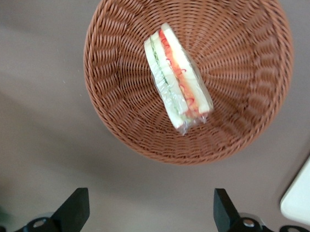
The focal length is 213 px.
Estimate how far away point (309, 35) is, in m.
0.32
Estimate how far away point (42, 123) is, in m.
0.41
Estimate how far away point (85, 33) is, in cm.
34.3
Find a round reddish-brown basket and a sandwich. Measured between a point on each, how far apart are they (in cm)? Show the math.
Round reddish-brown basket: at (118, 115), depth ≈ 35.3 cm
Sandwich: at (178, 79), depth ≈ 25.8 cm
Gap across the image ≈ 10.4 cm
Depth gap = 35.3 − 25.8 = 9.5 cm
Straight-line distance = √(gap across the image² + depth gap²) = √(10.4² + 9.5²) = 14.1 cm
